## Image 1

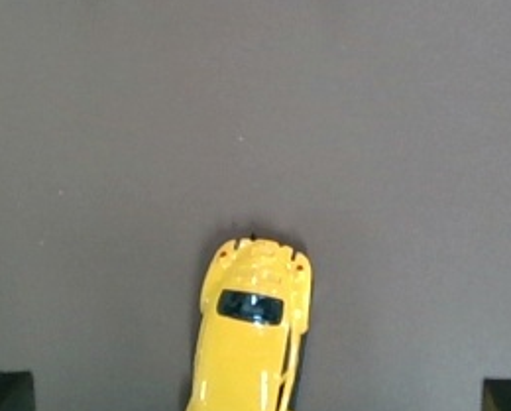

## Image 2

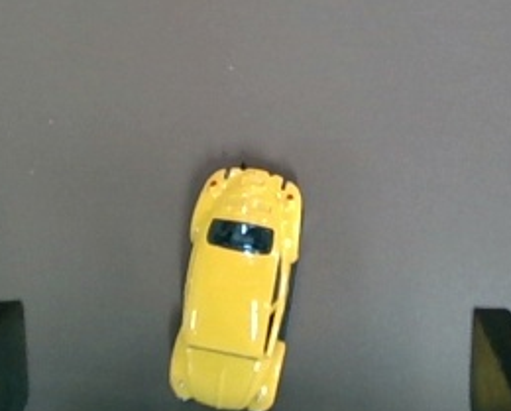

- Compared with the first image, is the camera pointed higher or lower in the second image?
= lower
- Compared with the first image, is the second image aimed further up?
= no
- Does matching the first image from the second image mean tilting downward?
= no
